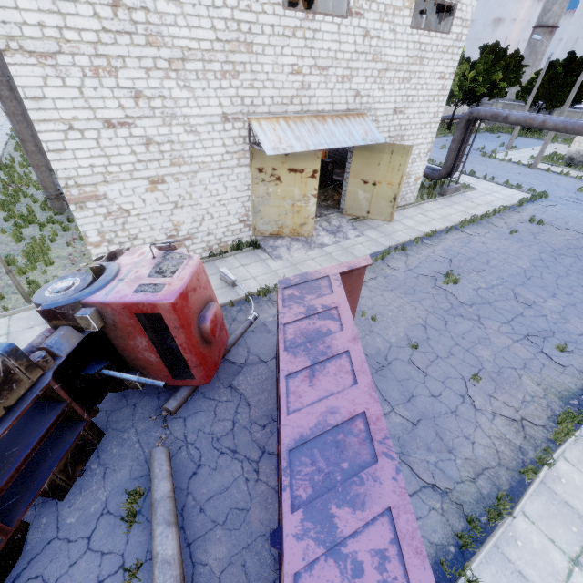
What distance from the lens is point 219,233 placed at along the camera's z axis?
12.9m

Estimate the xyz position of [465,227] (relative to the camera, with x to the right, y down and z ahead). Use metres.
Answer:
(9.98, -3.69, 16.77)

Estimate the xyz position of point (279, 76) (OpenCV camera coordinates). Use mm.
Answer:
(-453, -7933, 10734)

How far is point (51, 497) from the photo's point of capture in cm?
577

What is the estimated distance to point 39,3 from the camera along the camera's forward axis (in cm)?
695

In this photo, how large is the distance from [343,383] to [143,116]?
1000 centimetres

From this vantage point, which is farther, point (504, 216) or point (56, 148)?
point (504, 216)

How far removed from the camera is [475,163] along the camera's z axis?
28.8m

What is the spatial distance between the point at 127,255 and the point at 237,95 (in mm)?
7048

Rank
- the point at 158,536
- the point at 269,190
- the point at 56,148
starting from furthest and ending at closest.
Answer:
1. the point at 269,190
2. the point at 56,148
3. the point at 158,536

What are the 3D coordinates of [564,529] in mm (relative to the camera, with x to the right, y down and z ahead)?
(5415, 4728, 5785)

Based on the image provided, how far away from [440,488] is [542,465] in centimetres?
267

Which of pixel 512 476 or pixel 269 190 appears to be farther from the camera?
pixel 269 190

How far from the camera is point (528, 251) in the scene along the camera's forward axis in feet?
48.7

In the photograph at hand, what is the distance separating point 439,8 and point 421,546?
2161 cm

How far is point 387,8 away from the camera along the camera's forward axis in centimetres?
1157

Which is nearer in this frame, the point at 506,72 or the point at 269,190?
the point at 269,190

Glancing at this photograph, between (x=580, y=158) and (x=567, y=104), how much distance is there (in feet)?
21.4

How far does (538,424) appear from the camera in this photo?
7.41 meters

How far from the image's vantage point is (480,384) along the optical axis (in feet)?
27.4

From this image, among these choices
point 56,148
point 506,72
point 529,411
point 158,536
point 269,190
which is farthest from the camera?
point 506,72

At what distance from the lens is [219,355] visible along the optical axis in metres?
7.81

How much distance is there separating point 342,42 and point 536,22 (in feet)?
350
